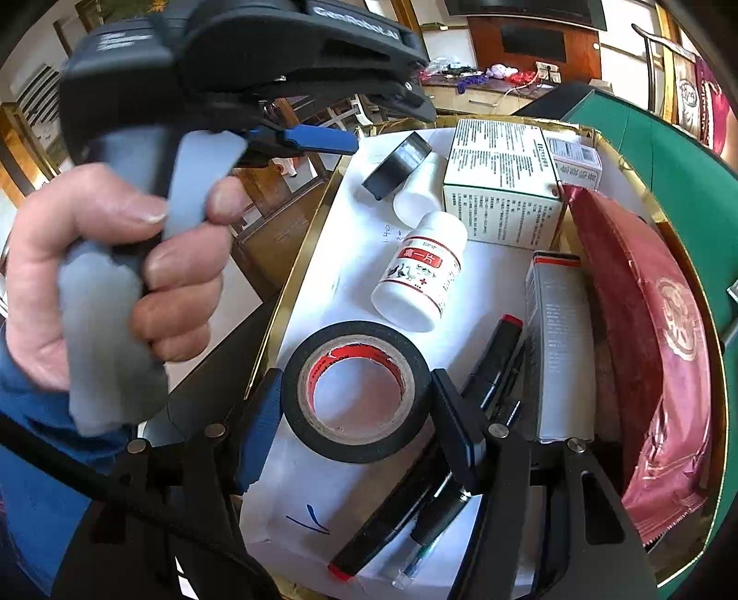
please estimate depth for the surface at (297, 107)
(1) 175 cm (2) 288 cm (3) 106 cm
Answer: (3) 106 cm
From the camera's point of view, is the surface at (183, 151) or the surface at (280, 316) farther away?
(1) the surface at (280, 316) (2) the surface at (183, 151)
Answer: (1) the surface at (280, 316)
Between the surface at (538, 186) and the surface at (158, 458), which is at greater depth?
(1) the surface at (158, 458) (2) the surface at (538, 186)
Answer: (2) the surface at (538, 186)
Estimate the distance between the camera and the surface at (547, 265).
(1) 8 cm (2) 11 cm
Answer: (2) 11 cm
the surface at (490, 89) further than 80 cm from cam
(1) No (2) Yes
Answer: (2) Yes
